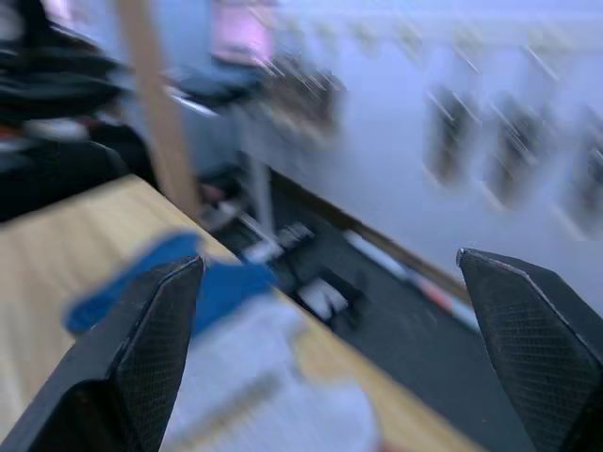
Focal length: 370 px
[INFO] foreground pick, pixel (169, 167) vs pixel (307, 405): Pixel (307, 405)
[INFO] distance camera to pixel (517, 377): 7.7 cm
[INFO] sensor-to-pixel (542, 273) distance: 7.6 cm
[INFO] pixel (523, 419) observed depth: 7.6 cm
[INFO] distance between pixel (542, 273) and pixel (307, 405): 25.2 cm
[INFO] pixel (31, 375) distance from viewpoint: 32.6 cm
